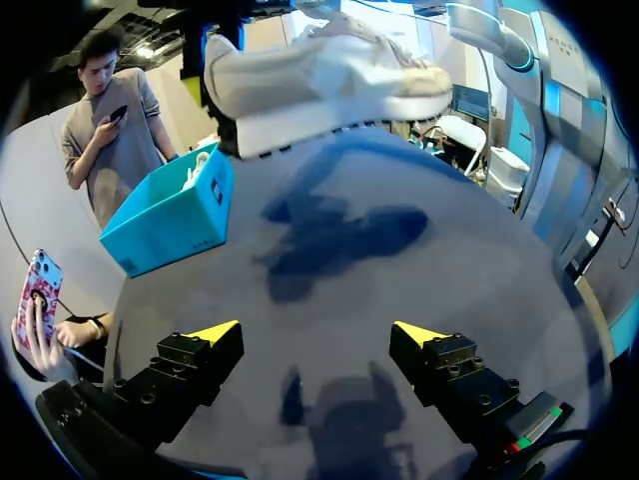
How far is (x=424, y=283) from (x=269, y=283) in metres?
0.234

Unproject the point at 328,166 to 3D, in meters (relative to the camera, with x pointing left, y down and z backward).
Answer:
(-0.033, -0.228, -0.586)

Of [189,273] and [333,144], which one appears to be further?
[333,144]

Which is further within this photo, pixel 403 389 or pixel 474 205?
pixel 474 205

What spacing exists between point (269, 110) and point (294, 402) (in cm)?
28.6

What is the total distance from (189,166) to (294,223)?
0.477 metres

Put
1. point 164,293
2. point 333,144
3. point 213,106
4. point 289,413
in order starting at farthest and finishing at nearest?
1. point 333,144
2. point 164,293
3. point 289,413
4. point 213,106

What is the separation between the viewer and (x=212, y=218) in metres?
0.365

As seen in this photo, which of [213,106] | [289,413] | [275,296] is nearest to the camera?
[213,106]

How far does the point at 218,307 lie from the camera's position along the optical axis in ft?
0.972

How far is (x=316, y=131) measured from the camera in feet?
0.498

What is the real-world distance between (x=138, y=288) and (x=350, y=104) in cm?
53.3

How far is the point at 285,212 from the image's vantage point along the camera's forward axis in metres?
0.448

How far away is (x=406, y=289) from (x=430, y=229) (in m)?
0.142

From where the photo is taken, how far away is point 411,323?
0.237 m

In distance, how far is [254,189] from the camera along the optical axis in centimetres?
55.2

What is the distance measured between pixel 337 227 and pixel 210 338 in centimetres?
33.3

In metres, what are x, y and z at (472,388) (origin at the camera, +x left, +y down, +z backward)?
(-0.050, 0.047, -0.042)

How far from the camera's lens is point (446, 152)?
1031 mm

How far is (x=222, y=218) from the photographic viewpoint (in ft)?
1.406

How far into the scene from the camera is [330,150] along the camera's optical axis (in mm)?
683

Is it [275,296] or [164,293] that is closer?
[275,296]

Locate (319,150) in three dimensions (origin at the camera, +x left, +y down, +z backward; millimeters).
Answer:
(-4, -334, -699)
